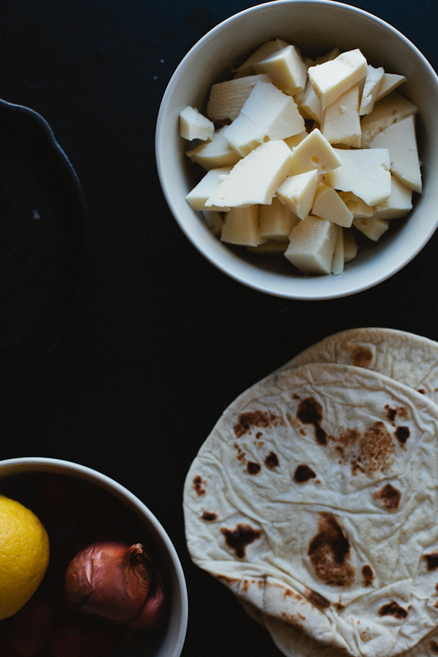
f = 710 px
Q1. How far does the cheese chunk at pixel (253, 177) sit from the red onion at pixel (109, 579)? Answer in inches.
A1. 8.7 in

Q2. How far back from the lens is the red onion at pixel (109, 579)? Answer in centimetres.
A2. 36.3 cm

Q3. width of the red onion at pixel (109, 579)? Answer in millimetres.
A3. 41 mm

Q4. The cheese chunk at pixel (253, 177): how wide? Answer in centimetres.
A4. 2.7 cm

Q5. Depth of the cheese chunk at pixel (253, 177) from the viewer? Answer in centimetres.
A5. 37.1 cm

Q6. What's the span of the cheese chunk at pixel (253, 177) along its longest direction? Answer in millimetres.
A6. 53 mm

